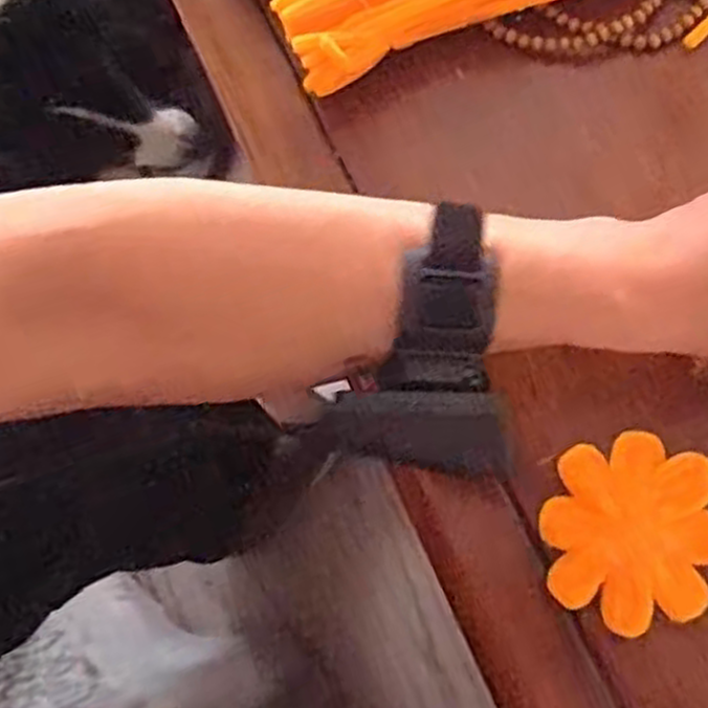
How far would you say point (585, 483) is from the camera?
356 mm

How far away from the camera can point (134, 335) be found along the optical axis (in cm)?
29.5

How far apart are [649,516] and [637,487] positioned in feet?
0.043

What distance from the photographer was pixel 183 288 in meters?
0.295

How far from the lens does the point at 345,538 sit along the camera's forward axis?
0.840 m

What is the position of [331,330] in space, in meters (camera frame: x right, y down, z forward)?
(-0.006, -0.010, 0.309)

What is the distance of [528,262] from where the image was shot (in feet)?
0.982

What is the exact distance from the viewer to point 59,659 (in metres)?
0.599

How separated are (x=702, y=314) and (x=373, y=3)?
0.788 feet

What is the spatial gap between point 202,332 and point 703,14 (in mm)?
321

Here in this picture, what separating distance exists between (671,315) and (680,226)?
37mm

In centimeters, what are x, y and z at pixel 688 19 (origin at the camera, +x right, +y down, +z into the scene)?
(18.7, -18.7, 40.5)

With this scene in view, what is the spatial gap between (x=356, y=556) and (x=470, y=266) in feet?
1.929

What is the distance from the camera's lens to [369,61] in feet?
1.393

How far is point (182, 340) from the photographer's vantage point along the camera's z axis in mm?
301

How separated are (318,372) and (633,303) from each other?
4.96 inches

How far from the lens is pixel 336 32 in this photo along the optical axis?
414mm

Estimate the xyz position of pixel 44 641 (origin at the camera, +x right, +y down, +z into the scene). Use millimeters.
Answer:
(-187, 176, 597)
